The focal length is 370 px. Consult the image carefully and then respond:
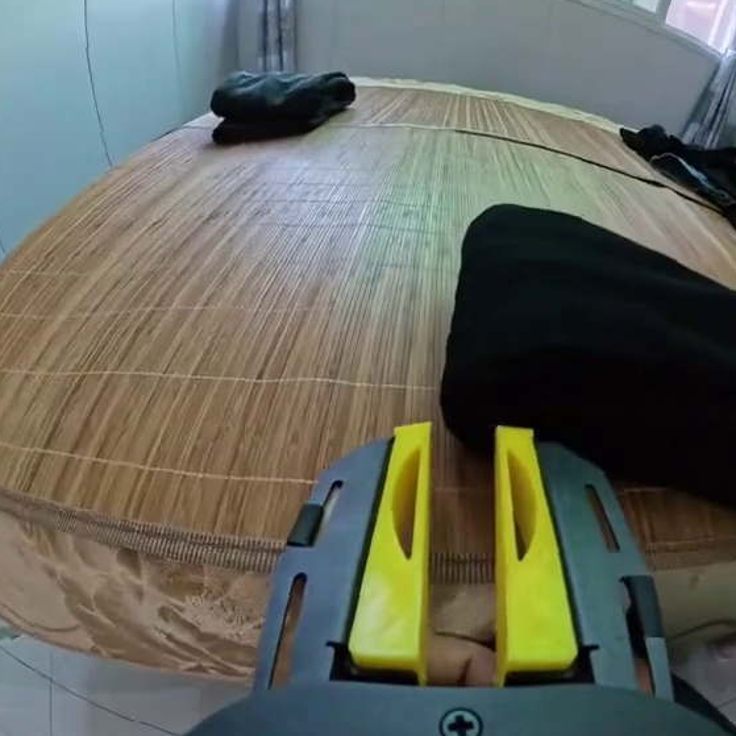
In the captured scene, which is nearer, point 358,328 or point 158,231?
point 358,328

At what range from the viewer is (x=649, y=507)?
16.0cm

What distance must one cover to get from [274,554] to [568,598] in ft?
0.474

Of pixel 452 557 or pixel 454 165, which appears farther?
pixel 454 165

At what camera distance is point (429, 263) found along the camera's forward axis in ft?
1.089

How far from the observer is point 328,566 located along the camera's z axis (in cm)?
7.3

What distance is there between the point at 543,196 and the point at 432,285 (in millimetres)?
290

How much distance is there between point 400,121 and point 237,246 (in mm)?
580

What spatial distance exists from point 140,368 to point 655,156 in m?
1.201

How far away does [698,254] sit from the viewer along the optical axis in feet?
1.307

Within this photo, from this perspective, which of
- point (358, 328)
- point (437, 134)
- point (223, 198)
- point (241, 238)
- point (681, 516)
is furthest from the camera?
point (437, 134)

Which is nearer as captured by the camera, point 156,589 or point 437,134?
point 156,589

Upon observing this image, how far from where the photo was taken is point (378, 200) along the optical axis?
1.397 feet

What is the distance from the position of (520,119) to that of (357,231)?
840mm

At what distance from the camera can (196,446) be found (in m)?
0.210

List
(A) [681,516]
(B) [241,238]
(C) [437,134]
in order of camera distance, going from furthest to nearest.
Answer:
(C) [437,134] > (B) [241,238] > (A) [681,516]

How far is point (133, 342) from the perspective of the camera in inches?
10.98

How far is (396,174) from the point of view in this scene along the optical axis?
493 millimetres

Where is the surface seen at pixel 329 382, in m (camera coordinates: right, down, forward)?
(-0.024, 0.009, 0.238)

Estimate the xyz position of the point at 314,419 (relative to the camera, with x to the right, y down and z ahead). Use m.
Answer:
(-0.032, 0.029, 0.219)

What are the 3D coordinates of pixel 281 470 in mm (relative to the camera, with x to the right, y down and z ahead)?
(-48, 53, 196)

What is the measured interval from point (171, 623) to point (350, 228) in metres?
0.361

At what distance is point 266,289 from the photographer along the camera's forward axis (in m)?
0.314
